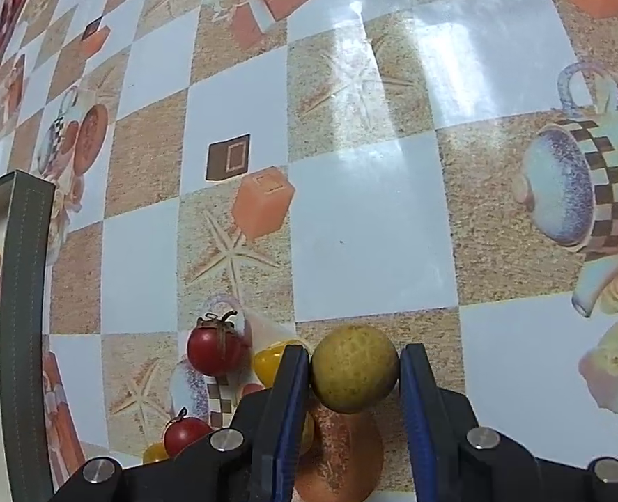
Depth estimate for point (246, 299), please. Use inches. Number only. 6.9
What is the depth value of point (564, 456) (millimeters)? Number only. 111
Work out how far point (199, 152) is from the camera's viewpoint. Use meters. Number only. 0.205
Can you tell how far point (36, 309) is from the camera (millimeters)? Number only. 251
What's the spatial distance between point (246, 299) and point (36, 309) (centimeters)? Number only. 18.1
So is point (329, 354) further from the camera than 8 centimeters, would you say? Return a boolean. true
